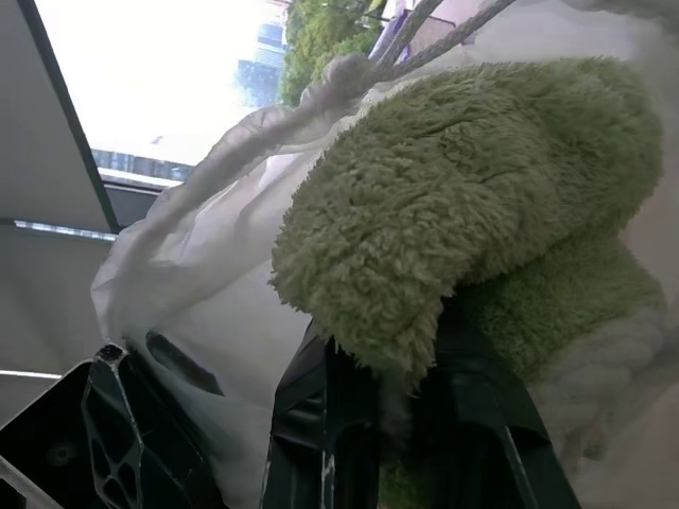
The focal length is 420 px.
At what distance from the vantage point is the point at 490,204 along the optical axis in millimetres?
68

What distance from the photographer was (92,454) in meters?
0.106

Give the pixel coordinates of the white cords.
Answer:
[447, 39]

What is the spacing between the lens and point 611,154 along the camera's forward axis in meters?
0.076

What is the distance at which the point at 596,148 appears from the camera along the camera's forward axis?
76 mm

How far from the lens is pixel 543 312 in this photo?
78mm

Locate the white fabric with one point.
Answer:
[201,255]

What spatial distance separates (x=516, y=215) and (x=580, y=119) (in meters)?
0.024

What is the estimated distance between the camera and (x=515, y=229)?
0.068 m

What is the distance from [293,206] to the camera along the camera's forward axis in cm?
7.7

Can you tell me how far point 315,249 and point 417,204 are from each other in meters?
0.018

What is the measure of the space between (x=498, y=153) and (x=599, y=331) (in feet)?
0.133

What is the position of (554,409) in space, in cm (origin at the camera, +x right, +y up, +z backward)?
(4.2, -3.0, -8.0)

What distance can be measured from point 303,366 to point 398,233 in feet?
0.079

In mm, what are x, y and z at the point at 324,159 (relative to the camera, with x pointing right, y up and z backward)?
(-2, 18, -78)

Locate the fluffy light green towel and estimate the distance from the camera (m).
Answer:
(477, 190), 0.069 m

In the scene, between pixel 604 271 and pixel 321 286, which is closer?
pixel 321 286

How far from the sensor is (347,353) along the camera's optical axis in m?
0.060

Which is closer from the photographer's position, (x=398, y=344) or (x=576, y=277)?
(x=398, y=344)
